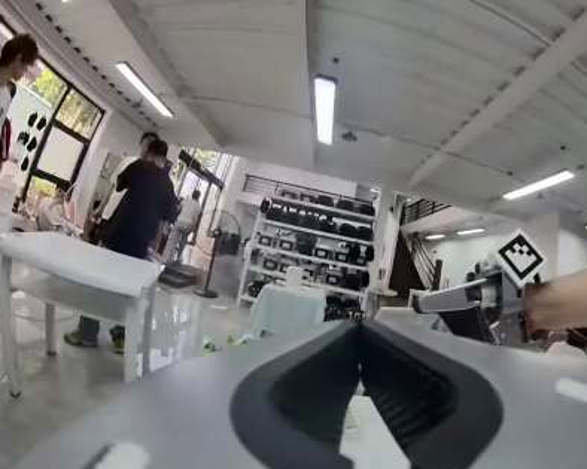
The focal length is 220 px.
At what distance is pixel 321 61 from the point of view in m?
1.869

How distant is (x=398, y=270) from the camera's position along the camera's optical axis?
5.736 meters

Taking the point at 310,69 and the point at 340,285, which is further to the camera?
the point at 340,285

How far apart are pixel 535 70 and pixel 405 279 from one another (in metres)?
5.636

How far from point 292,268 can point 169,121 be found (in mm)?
4029

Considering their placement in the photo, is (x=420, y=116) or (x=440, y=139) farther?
(x=440, y=139)

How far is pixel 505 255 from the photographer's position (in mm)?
216

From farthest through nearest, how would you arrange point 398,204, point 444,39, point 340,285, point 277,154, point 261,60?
point 398,204
point 277,154
point 340,285
point 261,60
point 444,39

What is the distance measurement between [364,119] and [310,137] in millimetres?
1082

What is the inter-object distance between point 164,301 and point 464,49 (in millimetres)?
4298

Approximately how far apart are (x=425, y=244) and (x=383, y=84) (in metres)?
5.165

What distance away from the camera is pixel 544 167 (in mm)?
1873

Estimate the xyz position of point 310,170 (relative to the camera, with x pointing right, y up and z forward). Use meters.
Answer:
(0.303, 1.227, 4.195)

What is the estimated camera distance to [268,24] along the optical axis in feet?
5.182

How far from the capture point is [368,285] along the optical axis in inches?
136.87

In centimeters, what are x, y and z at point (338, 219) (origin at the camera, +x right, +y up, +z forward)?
(78.4, 25.7, 385.4)

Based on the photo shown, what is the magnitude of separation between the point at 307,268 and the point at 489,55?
366.7 centimetres

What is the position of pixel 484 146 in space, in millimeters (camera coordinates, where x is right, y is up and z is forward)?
(2489, 1154, 2134)

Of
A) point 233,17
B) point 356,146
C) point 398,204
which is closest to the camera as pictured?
point 233,17

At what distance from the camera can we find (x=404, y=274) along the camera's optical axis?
569.9cm

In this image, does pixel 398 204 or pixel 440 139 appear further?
pixel 398 204

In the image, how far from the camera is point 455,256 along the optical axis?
5.324 metres

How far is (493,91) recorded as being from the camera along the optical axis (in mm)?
1333
